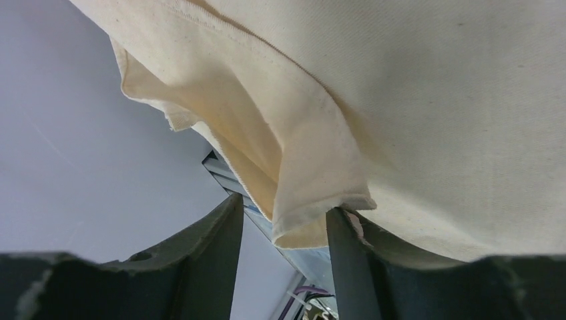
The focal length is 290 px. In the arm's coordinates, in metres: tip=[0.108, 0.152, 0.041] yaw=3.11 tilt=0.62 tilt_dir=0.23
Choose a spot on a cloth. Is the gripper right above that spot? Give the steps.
Cloth: pixel (376, 107)
Spot straight below the gripper: (310, 160)
Gap right in the picture ≈ 0.023 m
Gap up in the picture ≈ 0.058 m
Picture right, in the arm's axes = (cos(yaw), sin(yaw)) = (cos(3.11), sin(3.11)) = (-1.000, 0.032)
Picture up, in the arm's axes = (-sin(yaw), cos(yaw)) = (-0.032, -1.000)
Move = gap right * picture right + gap up * picture up = 0.023 * (-1.000, 0.032) + 0.058 * (-0.032, -1.000) = (-0.025, -0.057) m
New position = tip + move = (0.108, 0.152) + (-0.025, -0.057) = (0.083, 0.095) m
Distance to move = sqrt((-0.025)^2 + (-0.057)^2) = 0.062 m
Lined up (within 0.02 m)? 0.062 >= 0.02, so no
